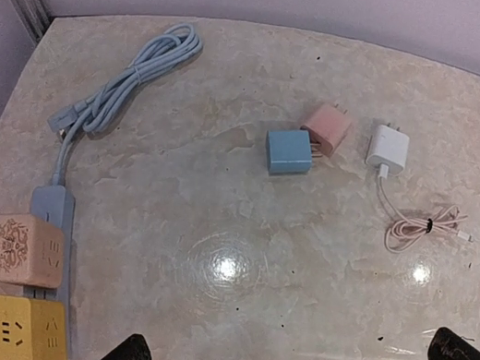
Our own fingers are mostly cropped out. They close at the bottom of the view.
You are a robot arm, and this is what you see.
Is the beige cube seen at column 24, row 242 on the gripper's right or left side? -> left
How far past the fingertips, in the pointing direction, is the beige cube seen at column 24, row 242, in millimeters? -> 99 millimeters
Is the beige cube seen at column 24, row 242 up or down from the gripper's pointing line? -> down
